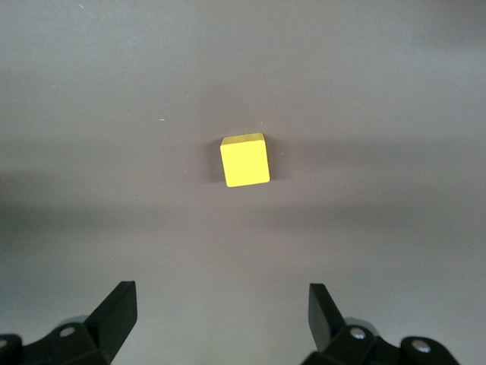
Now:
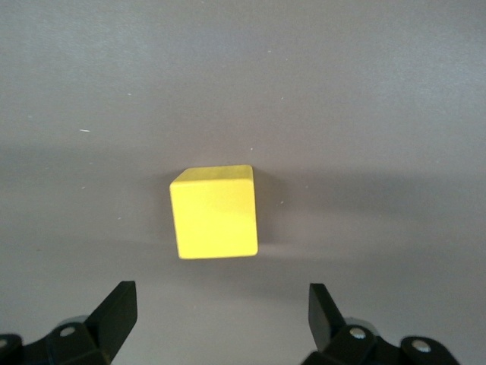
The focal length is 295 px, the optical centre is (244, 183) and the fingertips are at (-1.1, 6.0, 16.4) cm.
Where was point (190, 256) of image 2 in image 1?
[233, 185]
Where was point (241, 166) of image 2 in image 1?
[256, 134]
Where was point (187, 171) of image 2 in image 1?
[225, 139]
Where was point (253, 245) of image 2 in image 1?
[267, 175]
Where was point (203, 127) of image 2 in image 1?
[232, 112]
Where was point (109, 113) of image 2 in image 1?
[176, 108]
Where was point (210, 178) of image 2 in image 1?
[241, 141]
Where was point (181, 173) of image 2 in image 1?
[222, 140]
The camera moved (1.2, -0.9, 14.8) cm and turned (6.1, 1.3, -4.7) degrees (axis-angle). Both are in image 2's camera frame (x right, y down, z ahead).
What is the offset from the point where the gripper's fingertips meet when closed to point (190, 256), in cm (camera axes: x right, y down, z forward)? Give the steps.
Same point in image 1: (233, 185)
Lens distortion: small
Without the rotation = (233, 185) rotated by (-6.1, -1.3, 4.7) degrees = (225, 215)
Parallax in y = 215 - 256 = -41 px
Pixels from centre = 215 - 183 = 32 px
Depth = (focal length * move down - pixels from centre * move ahead) / parallax = (295 * (-0.9) - 32 * 14.8) / (-41) = (-265.5 - 473.6) / (-41) = -739.1 / (-41) = 18.0 cm
Right of the camera = (x - centre x) * depth / focal length = (190 - 244) * 18.0 / 295 = -3.3 cm
Down from the camera = (y - centre y) * depth / focal length = (256 - 183) * 18.0 / 295 = 4.5 cm
From the fingertips = (right, down, depth) - fingertips = (-3.3, 4.5, 18.0) - (-1.1, 6.0, 16.4) = (-2.2, -1.5, 1.6) cm
Between the fingers? no
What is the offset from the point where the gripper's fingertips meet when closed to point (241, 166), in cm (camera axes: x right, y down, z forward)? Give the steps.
Same point in image 1: (256, 134)
Lens distortion: small, but the point shifts too little to triangulate reliably
Depth: about 21.0 cm
Right of the camera = (x - centre x) * depth / focal length = (241 - 244) * 21.0 / 295 = -0.2 cm
Down from the camera = (y - centre y) * depth / focal length = (166 - 183) * 21.0 / 295 = -1.2 cm
From the fingertips = (right, down, depth) - fingertips = (-0.2, -1.2, 21.0) - (-1.1, 6.0, 16.4) = (0.9, -7.2, 4.6) cm
Between the fingers? no
